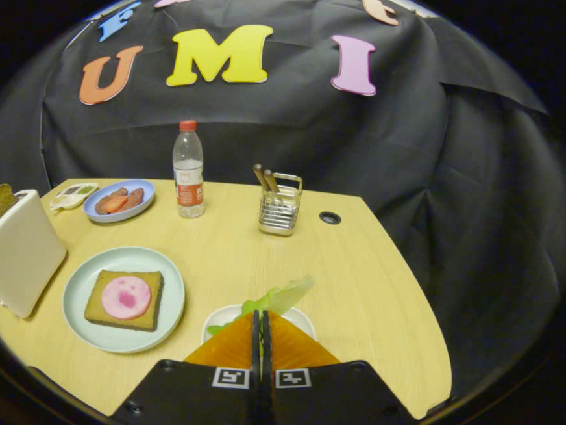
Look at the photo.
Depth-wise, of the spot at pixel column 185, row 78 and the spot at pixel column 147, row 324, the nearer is the spot at pixel column 147, row 324.
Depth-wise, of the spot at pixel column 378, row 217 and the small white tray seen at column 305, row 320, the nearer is the small white tray seen at column 305, row 320.
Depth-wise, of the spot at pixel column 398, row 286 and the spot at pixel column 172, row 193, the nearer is the spot at pixel column 398, row 286.
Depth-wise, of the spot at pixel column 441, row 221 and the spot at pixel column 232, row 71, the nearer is the spot at pixel column 232, row 71.
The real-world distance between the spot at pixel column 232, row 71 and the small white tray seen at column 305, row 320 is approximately 77cm.
